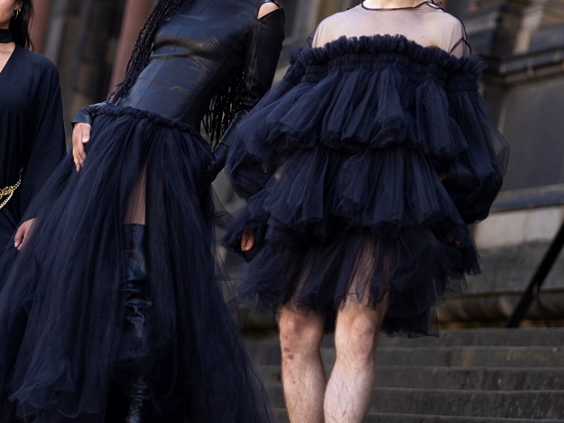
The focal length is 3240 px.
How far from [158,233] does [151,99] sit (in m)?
0.54

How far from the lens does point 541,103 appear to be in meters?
21.7

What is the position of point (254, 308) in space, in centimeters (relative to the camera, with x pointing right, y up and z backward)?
(-8, -26, -880)

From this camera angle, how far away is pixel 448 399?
1335 cm

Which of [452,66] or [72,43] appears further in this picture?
[72,43]

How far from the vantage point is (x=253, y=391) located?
31.9 ft

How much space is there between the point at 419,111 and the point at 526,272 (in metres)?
11.8

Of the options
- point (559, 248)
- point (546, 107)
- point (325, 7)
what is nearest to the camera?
point (559, 248)

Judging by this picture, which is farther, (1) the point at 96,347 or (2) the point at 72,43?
(2) the point at 72,43

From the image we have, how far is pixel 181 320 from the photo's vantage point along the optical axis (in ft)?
31.5

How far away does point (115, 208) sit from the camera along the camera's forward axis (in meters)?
9.57

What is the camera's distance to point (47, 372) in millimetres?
9078

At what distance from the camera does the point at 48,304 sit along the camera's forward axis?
9.32 metres

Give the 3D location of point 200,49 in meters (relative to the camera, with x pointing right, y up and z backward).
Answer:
(-0.25, 0.50, -9.98)

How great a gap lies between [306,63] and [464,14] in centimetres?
1575

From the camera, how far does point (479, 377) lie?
1375 cm

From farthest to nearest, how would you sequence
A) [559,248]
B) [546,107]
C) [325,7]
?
[325,7]
[546,107]
[559,248]

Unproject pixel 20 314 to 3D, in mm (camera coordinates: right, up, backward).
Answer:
(-768, -302, -9501)

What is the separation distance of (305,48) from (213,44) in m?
1.01

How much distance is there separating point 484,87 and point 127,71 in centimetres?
1232

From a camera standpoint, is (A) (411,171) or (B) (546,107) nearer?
(A) (411,171)

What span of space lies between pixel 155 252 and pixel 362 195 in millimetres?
1345

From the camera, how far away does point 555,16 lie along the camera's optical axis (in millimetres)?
22283
